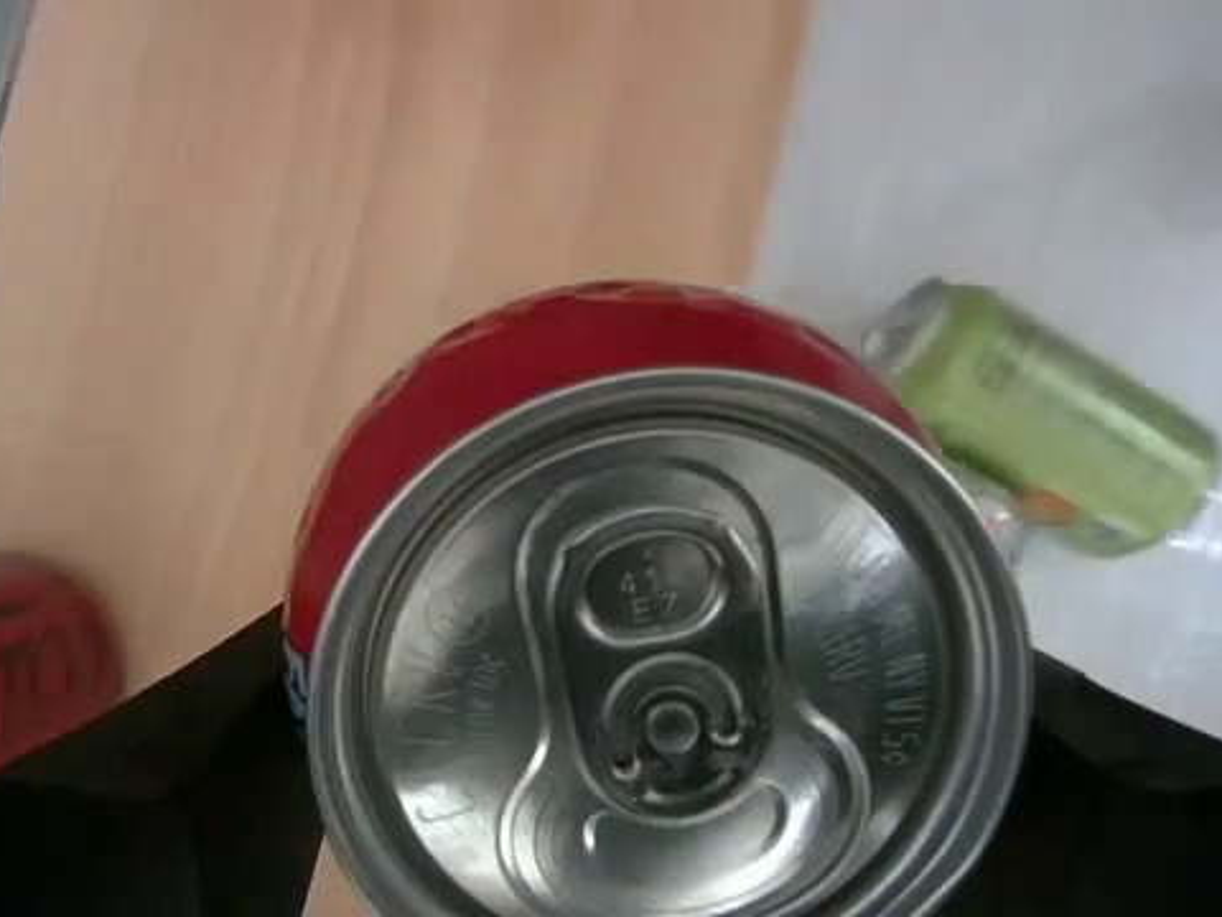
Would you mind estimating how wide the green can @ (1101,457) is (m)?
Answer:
0.056 metres.
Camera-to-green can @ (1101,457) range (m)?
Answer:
0.290 metres.
